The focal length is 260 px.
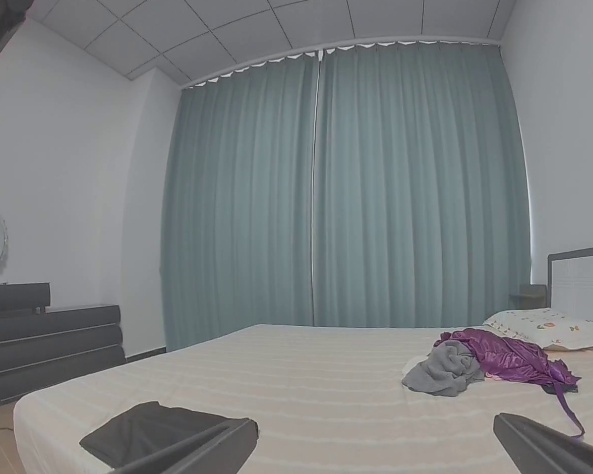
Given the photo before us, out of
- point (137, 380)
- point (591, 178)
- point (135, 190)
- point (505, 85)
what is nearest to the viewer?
point (137, 380)

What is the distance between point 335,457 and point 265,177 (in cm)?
220.5

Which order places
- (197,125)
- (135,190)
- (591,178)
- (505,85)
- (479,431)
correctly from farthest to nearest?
(197,125), (135,190), (505,85), (591,178), (479,431)

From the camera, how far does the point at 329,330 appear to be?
1558 mm

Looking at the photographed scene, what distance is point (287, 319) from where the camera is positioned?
2.048m

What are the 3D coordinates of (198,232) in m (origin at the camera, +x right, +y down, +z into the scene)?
(-0.923, -0.064, 2.522)

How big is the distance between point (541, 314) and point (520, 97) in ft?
5.709

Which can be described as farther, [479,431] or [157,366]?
[157,366]

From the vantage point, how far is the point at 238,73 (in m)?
2.720

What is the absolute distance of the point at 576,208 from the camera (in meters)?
0.913

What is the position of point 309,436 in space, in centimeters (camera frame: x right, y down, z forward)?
(0.6, 36.3, 39.8)

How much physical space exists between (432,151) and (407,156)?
0.675 feet

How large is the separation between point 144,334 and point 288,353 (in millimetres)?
1981

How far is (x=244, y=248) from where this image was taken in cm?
230.8

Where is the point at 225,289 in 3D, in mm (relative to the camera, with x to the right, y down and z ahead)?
(-636, 440, 2322)

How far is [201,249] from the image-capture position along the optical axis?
97.65 inches

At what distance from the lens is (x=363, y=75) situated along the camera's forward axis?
2.163m

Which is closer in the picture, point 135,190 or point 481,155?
point 481,155

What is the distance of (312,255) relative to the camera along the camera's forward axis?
6.735 feet

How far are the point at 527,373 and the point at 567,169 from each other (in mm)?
1334

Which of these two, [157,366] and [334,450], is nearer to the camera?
[334,450]

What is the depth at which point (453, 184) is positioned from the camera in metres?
1.729

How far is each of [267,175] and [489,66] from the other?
2.197 meters
